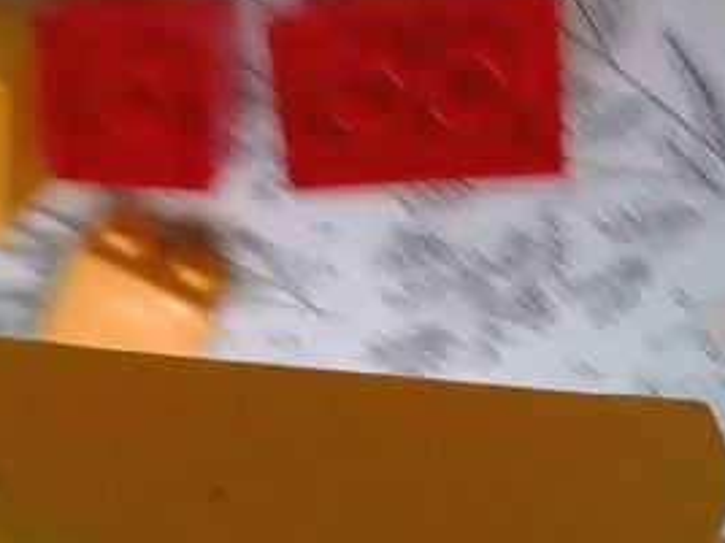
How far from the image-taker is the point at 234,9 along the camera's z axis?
19.0cm

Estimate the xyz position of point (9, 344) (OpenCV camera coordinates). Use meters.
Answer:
(-0.027, 0.005, 0.078)

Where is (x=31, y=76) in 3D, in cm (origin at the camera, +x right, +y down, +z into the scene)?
(-5.6, -3.3, 17.4)

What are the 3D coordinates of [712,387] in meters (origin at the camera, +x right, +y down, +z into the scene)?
(0.068, 0.022, 0.213)

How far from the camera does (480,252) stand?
20.7cm

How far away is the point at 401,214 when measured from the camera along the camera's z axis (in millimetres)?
206

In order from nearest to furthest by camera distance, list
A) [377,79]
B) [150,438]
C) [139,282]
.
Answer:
[150,438] < [377,79] < [139,282]

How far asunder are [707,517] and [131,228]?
0.473 ft

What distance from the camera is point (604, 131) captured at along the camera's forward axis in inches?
7.61

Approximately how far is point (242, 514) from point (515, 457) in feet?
0.073

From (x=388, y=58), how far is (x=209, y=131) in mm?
33

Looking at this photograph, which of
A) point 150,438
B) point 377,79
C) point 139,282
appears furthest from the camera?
point 139,282

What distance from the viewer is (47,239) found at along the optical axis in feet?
0.721

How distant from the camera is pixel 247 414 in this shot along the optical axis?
0.260 ft

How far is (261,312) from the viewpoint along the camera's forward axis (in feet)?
0.722

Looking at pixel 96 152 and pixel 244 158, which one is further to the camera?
pixel 244 158

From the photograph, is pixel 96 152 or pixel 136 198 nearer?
pixel 96 152

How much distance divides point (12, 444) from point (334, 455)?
2.3 cm

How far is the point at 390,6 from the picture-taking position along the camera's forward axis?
0.166 metres

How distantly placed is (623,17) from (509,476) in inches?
4.84

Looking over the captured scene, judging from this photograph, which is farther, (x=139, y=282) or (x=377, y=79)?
(x=139, y=282)

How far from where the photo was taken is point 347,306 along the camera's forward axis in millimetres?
217
